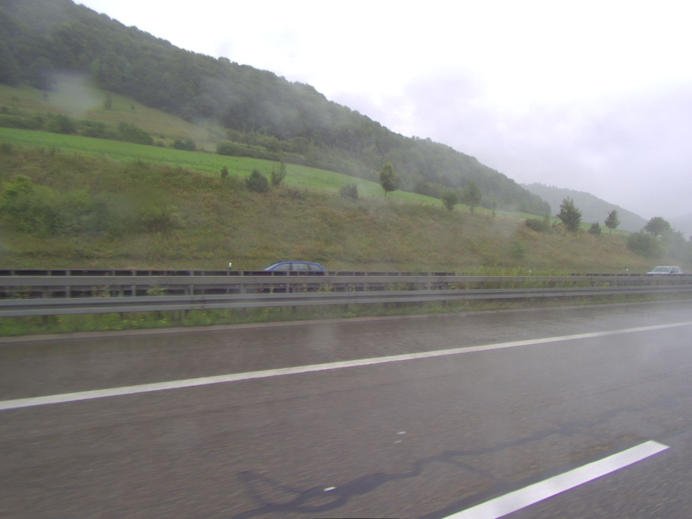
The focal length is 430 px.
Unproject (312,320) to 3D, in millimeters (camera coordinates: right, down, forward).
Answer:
(-864, 1523, 11070)

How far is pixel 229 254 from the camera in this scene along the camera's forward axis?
107 feet

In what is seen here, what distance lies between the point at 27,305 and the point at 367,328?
7713mm

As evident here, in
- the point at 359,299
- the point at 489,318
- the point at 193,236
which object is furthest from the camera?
the point at 193,236

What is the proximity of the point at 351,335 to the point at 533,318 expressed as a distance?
26.2 feet

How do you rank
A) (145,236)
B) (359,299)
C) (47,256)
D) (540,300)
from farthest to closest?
(145,236) → (47,256) → (540,300) → (359,299)

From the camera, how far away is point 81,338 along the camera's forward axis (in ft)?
28.7

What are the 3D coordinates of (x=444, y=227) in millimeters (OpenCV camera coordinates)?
(12398, -3824, 52864)

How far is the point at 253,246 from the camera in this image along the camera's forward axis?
113ft

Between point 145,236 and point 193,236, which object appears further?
point 193,236

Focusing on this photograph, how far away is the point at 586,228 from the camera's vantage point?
7630 centimetres

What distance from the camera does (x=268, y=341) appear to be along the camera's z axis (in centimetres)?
1057

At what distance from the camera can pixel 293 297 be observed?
1082 centimetres

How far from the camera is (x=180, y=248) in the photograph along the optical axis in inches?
1240

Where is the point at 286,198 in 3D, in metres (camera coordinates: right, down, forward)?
(-6.26, -6.28, 45.75)

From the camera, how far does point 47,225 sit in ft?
97.7

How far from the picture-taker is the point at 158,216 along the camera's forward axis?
34.7m

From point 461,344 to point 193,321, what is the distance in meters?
5.93

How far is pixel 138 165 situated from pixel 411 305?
38459 millimetres

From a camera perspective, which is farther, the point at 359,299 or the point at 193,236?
the point at 193,236

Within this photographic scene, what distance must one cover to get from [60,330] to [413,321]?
342 inches

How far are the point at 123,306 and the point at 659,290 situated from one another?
23688 millimetres

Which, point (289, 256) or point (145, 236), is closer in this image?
point (145, 236)
